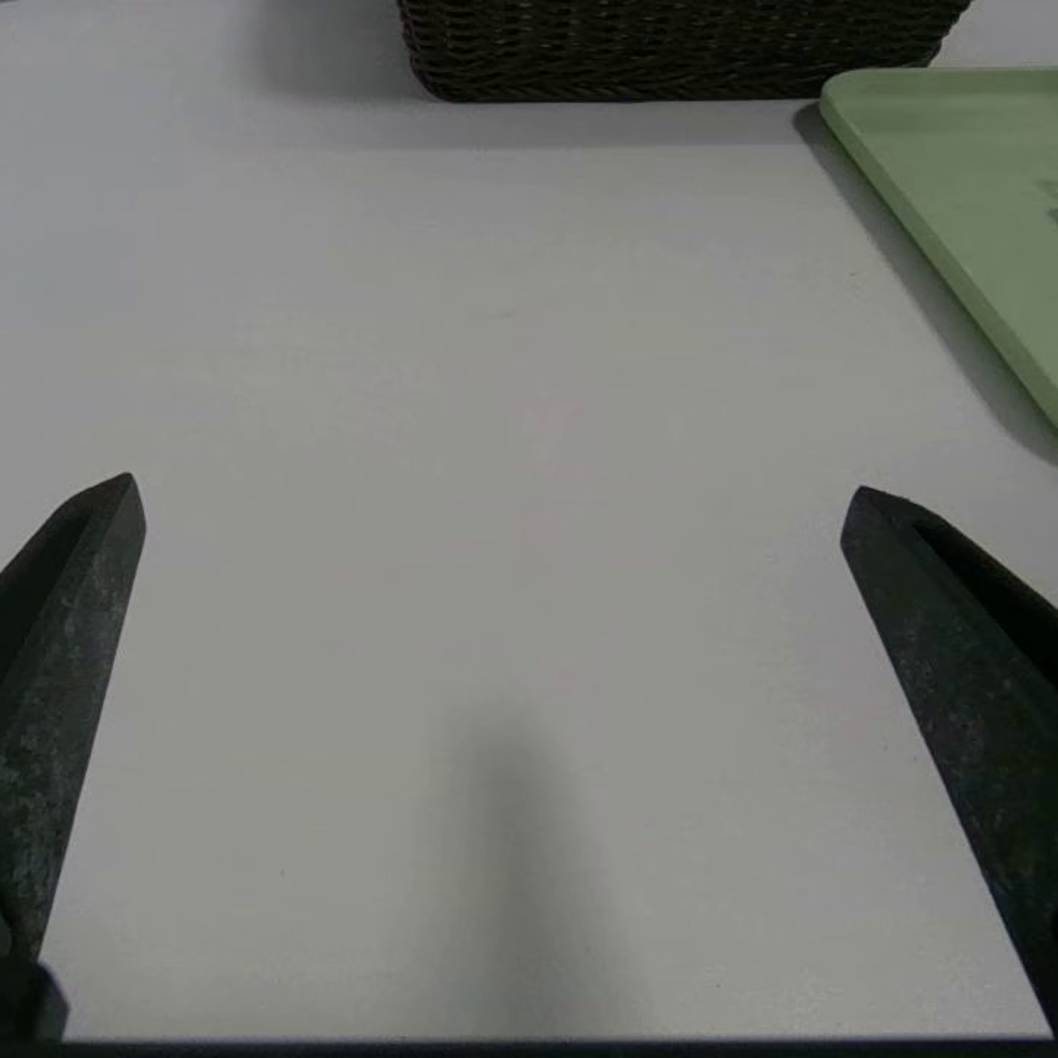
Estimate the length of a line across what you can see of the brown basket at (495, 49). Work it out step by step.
Real size ~ 23.3 cm
Opposite edges: (409, 50), (936, 50)
Size in the image = 936 - 409 = 527 px
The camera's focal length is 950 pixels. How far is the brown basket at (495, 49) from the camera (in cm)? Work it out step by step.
Distance from the camera = focal length * real size / size in the image = 950 * 23.3 / 527 = 42.0 cm
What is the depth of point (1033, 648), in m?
0.093
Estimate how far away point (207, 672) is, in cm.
21.1
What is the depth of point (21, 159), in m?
0.401
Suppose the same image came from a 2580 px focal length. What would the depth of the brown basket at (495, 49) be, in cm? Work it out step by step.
Distance from the camera = focal length * real size / size in the image = 2580 * 23.3 / 527 = 114.1 cm
